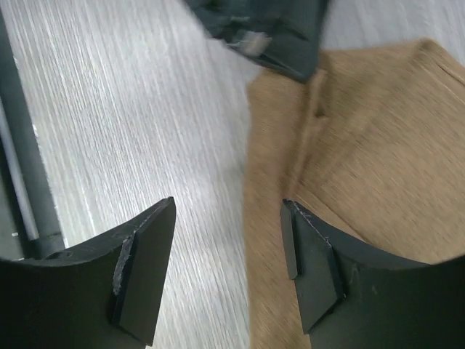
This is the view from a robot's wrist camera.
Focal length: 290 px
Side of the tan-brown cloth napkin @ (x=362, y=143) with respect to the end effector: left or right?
Right
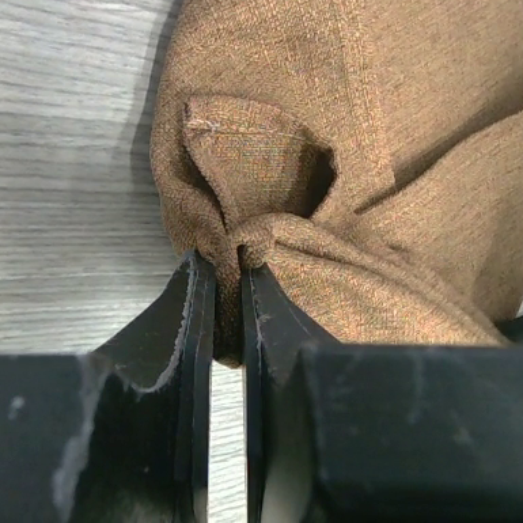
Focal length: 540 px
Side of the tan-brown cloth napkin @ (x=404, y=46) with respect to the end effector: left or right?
Right
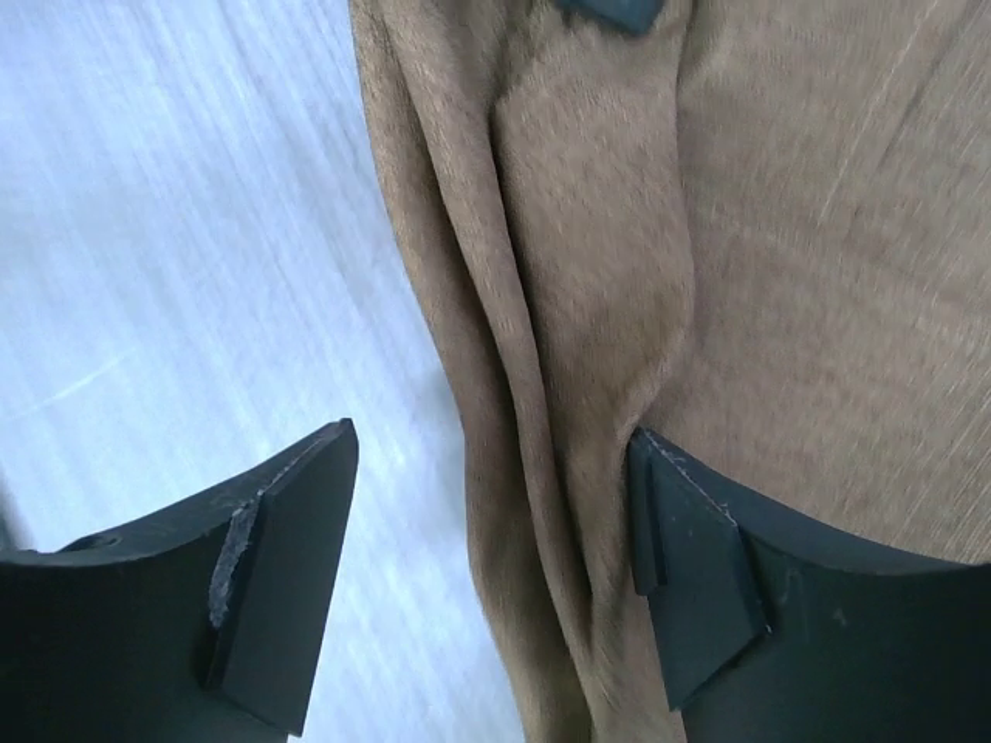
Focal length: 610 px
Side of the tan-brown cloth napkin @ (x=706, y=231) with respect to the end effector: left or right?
Right
